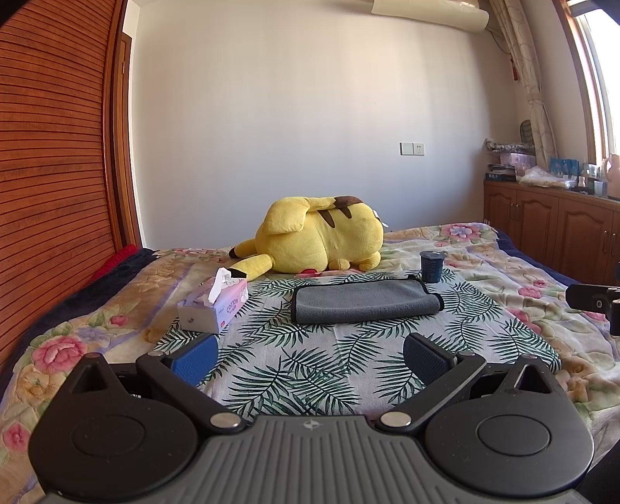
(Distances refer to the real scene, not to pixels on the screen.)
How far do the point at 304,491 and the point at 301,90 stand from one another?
6.190 feet

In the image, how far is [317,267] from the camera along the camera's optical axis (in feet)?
2.668

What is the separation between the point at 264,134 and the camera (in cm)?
162.3

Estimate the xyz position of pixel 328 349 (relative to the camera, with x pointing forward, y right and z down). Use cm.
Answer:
(42.7, 2.2, 12.2)

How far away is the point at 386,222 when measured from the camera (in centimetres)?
183.1

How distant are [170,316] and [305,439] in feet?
1.998

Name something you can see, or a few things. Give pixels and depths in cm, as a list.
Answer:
- palm-leaf cloth (310, 368): 38.7 cm

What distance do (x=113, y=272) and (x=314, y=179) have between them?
1312 mm

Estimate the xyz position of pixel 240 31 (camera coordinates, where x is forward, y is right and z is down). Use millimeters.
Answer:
(1367, -478, -1552)

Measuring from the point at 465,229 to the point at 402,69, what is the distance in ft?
4.009

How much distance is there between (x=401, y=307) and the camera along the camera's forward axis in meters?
0.507

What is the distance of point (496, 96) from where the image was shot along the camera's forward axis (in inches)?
60.17

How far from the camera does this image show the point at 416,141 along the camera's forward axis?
5.457 feet

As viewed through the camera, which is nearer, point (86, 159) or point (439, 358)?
point (439, 358)

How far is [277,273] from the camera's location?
80.9cm

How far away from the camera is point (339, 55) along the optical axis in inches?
57.68

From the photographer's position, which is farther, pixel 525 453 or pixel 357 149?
pixel 357 149

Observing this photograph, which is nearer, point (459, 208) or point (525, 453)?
point (525, 453)
